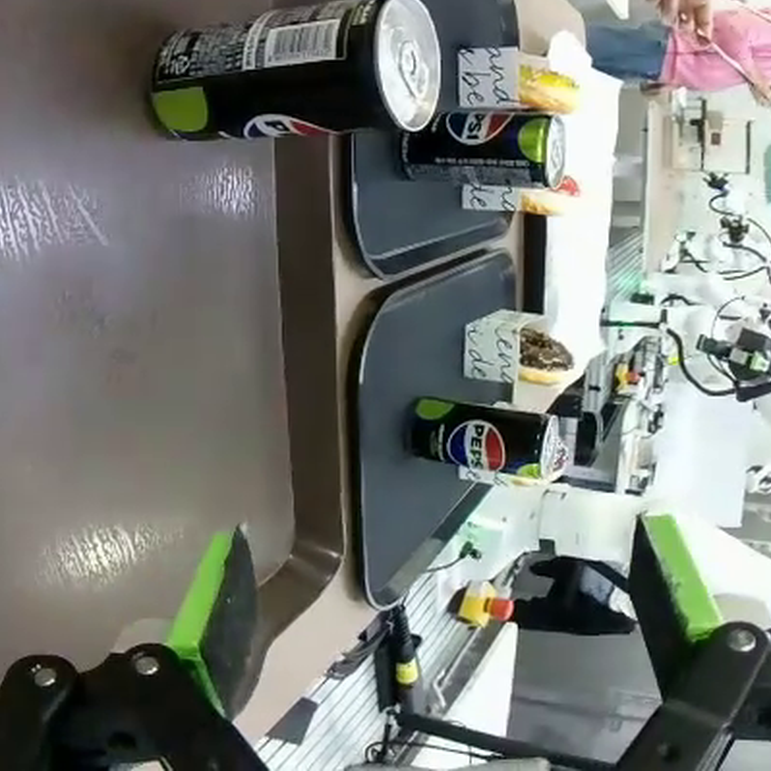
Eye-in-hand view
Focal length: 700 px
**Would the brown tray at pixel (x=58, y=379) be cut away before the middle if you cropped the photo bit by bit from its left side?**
yes

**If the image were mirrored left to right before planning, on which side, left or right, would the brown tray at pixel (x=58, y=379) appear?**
right

